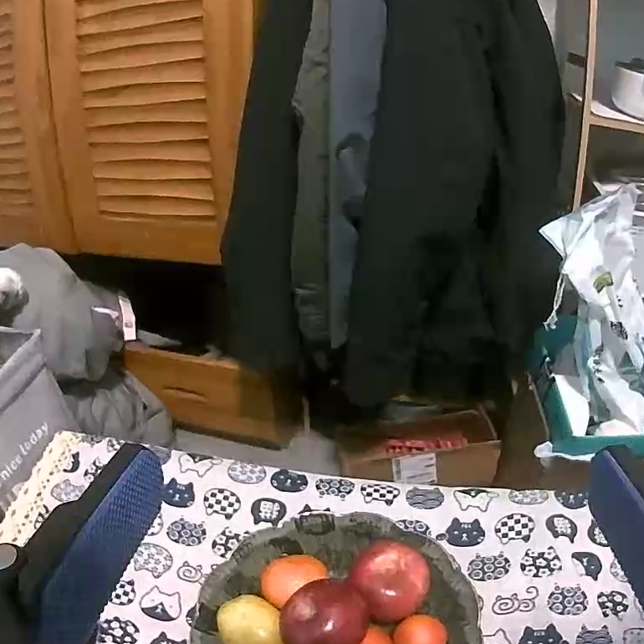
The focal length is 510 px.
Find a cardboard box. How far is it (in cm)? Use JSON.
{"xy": [470, 464], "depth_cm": 85.2}
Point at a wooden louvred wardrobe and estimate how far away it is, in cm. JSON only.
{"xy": [43, 45], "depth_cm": 65.3}
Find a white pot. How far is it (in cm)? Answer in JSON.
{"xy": [642, 94], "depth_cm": 75.7}
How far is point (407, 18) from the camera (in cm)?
55.0
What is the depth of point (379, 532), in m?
0.472
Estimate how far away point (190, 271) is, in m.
1.007
